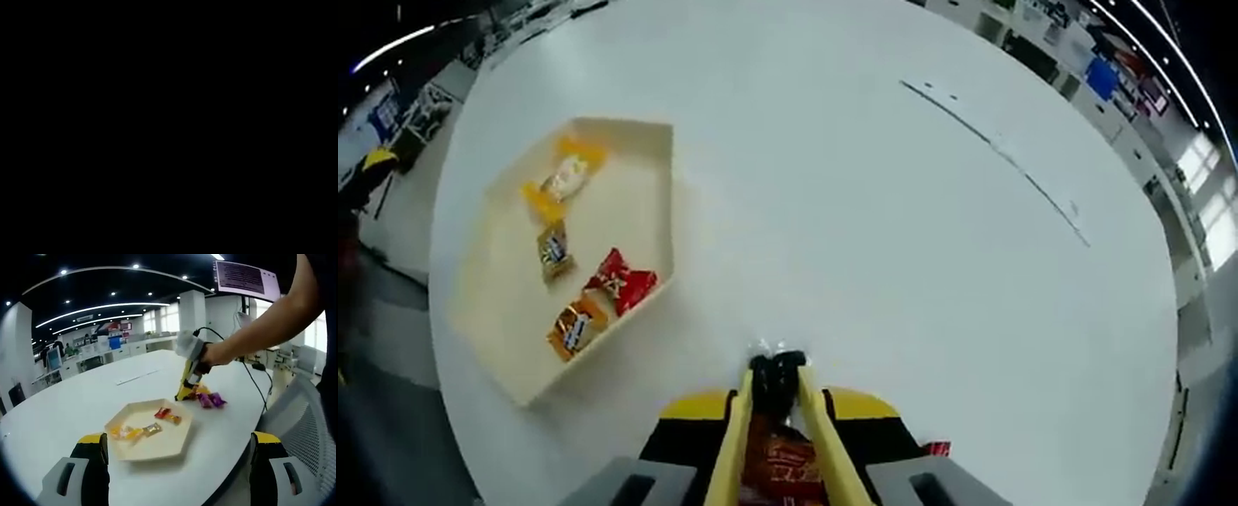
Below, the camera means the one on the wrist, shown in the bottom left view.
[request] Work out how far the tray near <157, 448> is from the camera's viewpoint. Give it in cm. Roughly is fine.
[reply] 23cm.
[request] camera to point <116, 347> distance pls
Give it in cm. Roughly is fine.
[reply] 239cm.
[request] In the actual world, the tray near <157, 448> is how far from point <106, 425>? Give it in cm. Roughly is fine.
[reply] 14cm.
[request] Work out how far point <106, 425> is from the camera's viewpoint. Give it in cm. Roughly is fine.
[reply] 26cm.
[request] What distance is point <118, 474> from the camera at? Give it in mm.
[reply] 169mm.
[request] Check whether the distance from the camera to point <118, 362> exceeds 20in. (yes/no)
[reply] Yes.
